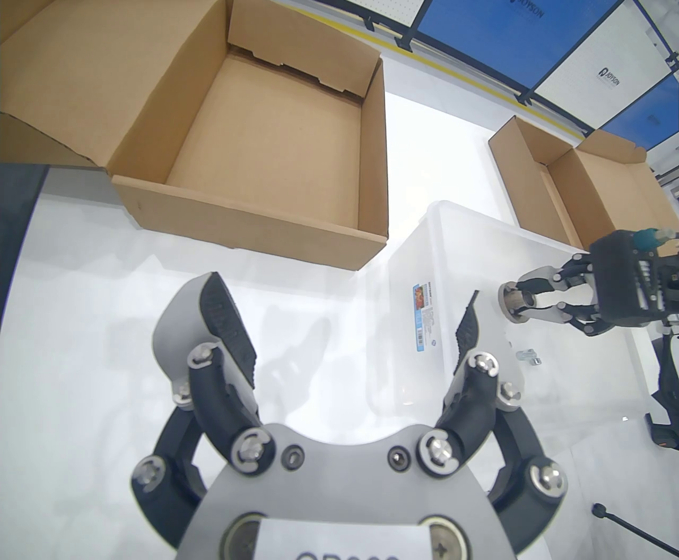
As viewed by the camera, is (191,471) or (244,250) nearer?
(191,471)

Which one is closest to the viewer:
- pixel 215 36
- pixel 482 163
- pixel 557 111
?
pixel 215 36

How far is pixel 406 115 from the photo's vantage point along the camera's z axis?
441mm

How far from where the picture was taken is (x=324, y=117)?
0.36 metres

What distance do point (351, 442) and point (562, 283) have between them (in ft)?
0.91

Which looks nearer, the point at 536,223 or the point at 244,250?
the point at 244,250

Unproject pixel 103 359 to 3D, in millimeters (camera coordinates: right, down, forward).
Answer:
(-176, 59, 184)

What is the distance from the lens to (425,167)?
40.5 cm

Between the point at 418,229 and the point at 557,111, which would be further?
the point at 557,111

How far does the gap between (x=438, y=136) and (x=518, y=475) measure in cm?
51.9

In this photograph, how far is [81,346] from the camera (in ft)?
0.60

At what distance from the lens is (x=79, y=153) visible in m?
0.17

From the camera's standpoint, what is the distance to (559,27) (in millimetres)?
1676

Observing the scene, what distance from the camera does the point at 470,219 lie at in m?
0.24

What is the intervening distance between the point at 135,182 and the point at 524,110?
3.10 meters

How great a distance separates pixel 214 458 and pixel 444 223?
0.28m

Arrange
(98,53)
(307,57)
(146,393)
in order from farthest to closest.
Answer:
(307,57) → (98,53) → (146,393)

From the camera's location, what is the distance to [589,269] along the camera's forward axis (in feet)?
0.81

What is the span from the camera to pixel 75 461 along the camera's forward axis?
157 millimetres

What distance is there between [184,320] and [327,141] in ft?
1.09

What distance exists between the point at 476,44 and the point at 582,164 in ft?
7.07

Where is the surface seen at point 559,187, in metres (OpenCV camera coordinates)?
(0.506, -0.211, 0.539)

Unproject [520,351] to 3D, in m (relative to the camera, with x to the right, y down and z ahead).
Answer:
(0.250, 0.094, 0.331)
